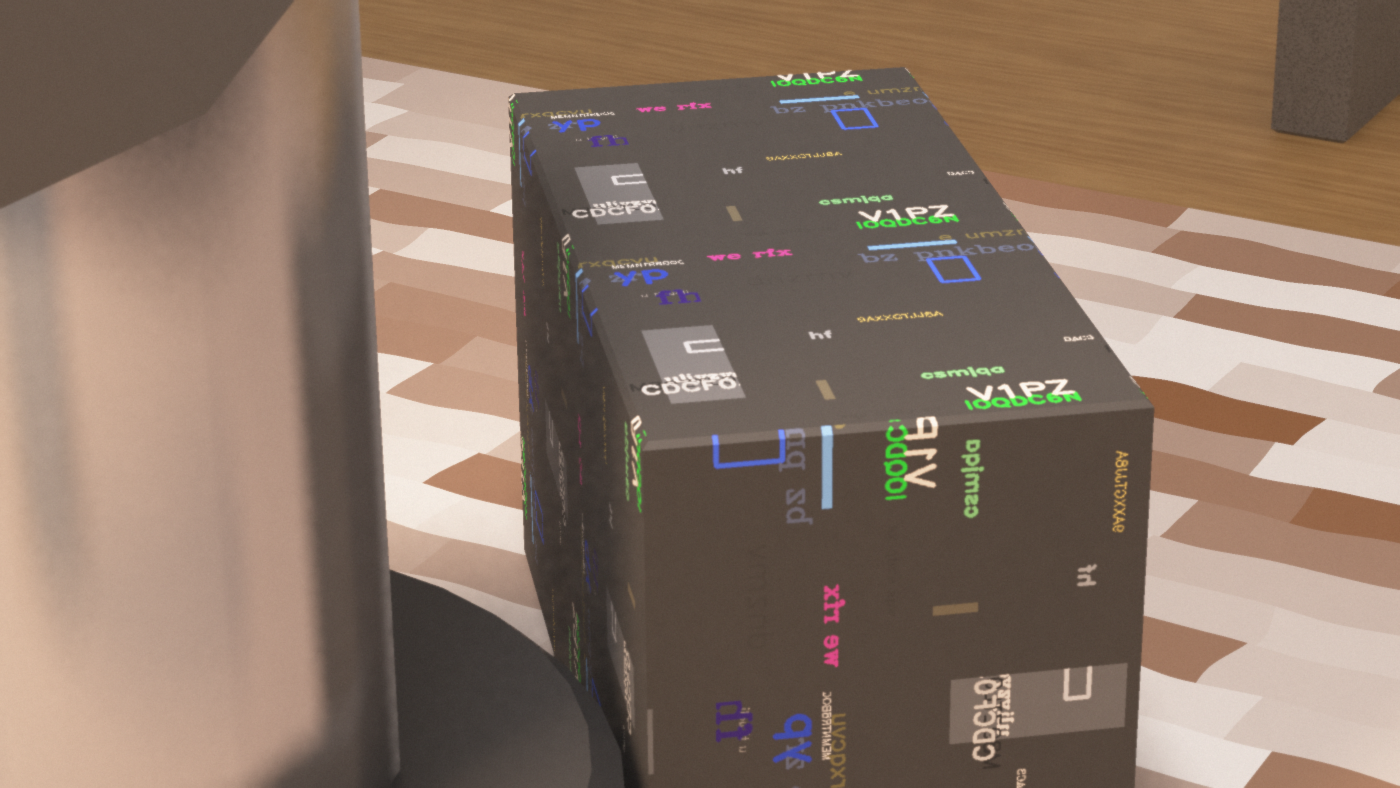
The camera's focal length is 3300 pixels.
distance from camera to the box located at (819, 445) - 38.4 cm
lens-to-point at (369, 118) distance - 71.3 cm
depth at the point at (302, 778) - 37.2 cm
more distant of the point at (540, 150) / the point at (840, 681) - the point at (540, 150)
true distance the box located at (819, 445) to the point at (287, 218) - 7.3 cm
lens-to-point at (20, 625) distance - 34.7 cm
